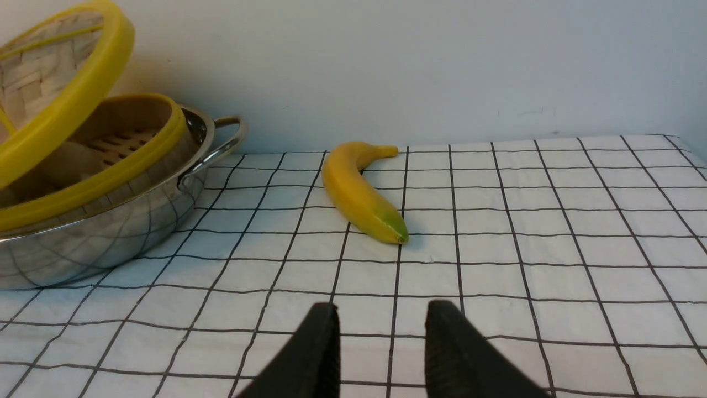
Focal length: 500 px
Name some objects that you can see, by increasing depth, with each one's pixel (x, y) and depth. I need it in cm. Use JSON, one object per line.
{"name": "metal bowl", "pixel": [83, 248], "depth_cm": 38.7}
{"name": "yellow rimmed woven basket", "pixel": [68, 152], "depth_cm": 43.5}
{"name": "yellow banana", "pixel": [343, 182], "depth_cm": 47.0}

